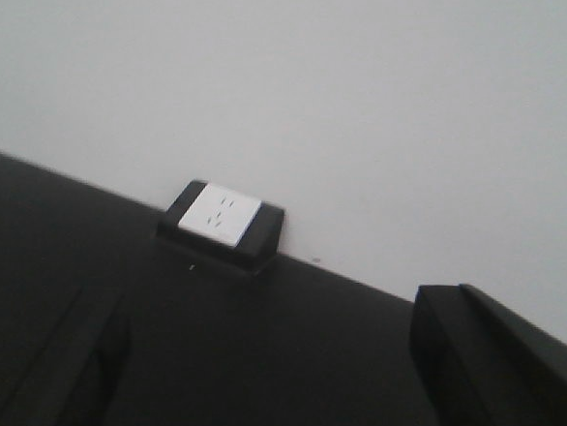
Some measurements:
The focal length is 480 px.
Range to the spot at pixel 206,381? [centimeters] I'd estimate 41.3 centimeters.
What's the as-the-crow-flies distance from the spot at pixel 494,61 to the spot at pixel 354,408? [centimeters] About 39.7 centimeters.
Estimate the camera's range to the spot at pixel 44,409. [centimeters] I'd estimate 11.1 centimeters.
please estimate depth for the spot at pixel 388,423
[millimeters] 419 millimeters, roughly.
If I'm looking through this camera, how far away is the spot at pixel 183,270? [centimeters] 57.8 centimeters, roughly.
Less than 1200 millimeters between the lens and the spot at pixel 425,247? Yes.
